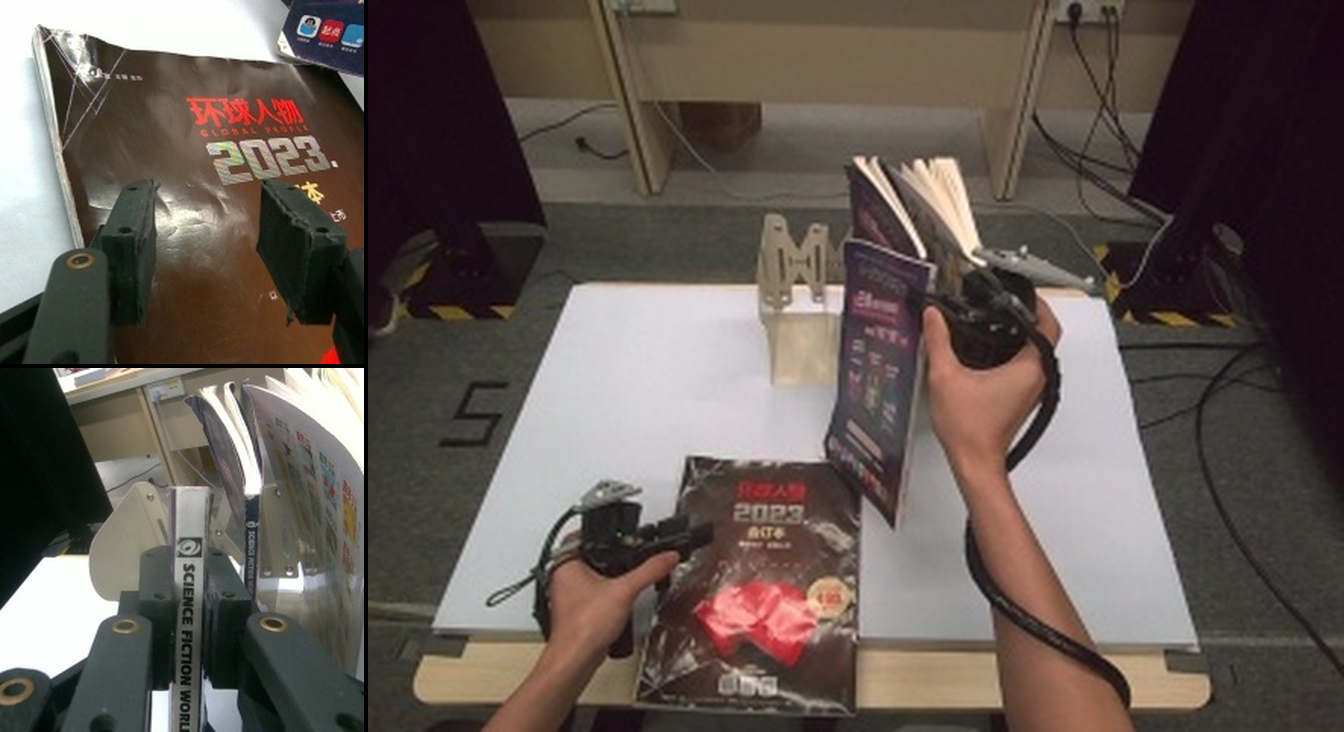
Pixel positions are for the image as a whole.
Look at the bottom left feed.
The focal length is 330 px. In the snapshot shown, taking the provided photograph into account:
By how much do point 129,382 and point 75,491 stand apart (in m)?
0.57

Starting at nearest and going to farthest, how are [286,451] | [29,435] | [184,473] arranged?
[286,451]
[29,435]
[184,473]

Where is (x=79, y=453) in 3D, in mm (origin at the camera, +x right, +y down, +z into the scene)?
(-468, -439, 1464)

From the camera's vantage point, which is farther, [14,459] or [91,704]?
[14,459]

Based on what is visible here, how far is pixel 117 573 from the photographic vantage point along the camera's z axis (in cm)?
35.2

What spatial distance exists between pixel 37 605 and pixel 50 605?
0.03 m

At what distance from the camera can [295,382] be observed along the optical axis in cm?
22.1

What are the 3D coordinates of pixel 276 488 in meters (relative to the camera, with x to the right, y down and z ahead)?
(0.090, -0.059, 0.329)

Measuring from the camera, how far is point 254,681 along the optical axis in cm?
7.3

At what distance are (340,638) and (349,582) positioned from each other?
0.06 metres

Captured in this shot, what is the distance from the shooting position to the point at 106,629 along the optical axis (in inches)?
2.66

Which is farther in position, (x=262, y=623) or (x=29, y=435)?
(x=29, y=435)

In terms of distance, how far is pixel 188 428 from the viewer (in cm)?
161.4

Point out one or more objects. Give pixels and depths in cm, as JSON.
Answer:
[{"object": "thin magazine", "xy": [187, 595], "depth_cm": 8.7}]

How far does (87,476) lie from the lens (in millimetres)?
1538

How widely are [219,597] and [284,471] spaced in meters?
0.22

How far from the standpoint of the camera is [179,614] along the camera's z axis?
0.289 feet

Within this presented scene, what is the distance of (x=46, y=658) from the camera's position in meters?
0.45
